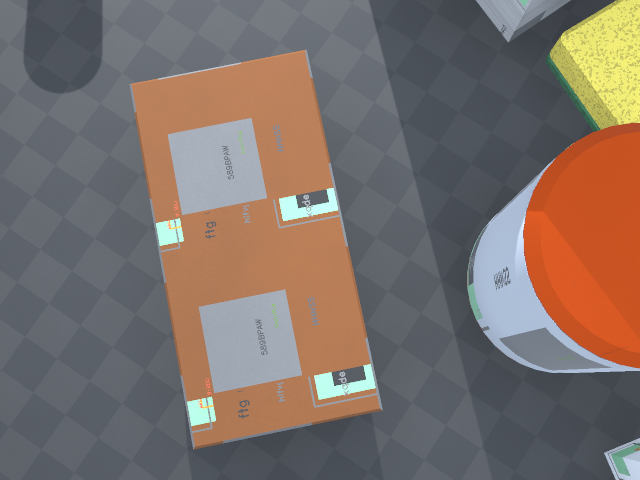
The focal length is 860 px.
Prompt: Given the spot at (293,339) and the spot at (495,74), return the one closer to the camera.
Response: I'd say the spot at (293,339).

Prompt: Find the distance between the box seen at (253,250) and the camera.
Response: 281 millimetres or so.

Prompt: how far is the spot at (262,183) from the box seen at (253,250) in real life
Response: Approximately 23 millimetres.

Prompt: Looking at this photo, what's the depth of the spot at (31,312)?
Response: About 358 millimetres.

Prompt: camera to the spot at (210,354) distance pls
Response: Roughly 276 millimetres.

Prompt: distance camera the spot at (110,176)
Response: 367 millimetres.

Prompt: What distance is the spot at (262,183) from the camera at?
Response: The spot at (262,183) sits about 285 millimetres away.

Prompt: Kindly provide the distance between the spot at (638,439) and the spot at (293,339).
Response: Just about 161 millimetres.

